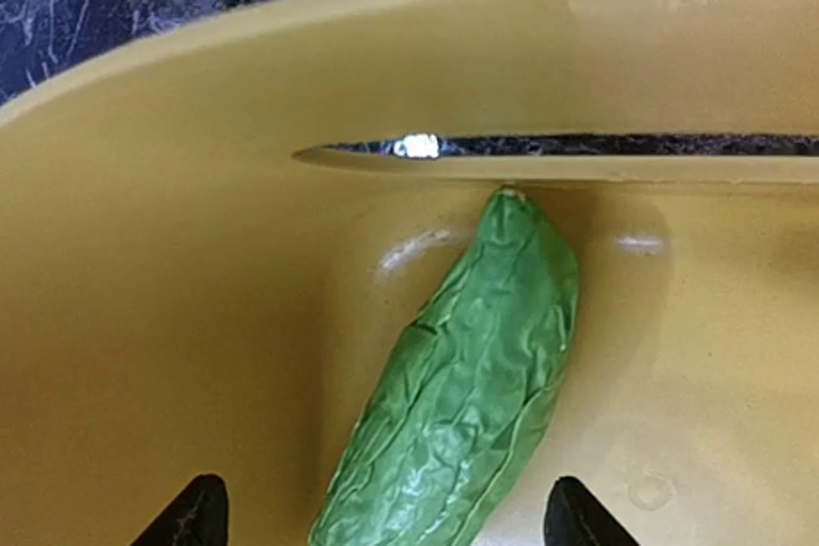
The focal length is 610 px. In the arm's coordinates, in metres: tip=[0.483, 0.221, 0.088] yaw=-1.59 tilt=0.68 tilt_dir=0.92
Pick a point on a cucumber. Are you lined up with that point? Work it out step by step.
Cucumber: pixel (450, 425)
Going straight down, the gripper lands at: (461, 449)
Gap right in the image: about -0.002 m
Gap up in the image: about 0.005 m
Image right, in the arm's axes = (cos(yaw), sin(yaw)) = (cos(-1.59), sin(-1.59)) = (-0.019, -1.000)
Image up, in the arm's axes = (-sin(yaw), cos(yaw)) = (1.000, -0.019)
Move = gap right * image right + gap up * image up = -0.002 * (-0.019, -1.000) + 0.005 * (1.000, -0.019) = (0.005, 0.002) m
New position = tip + move = (0.483, 0.221) + (0.005, 0.002) = (0.488, 0.223) m
Length of the move = sqrt(0.005^2 + 0.002^2) = 0.005 m
Lined up (within 0.02 m)? 0.005 < 0.02, so yes
